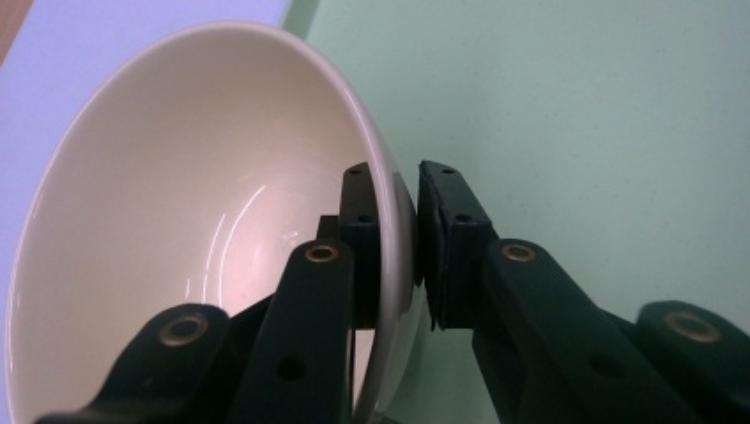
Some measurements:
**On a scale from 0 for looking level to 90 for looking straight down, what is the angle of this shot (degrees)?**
about 67 degrees

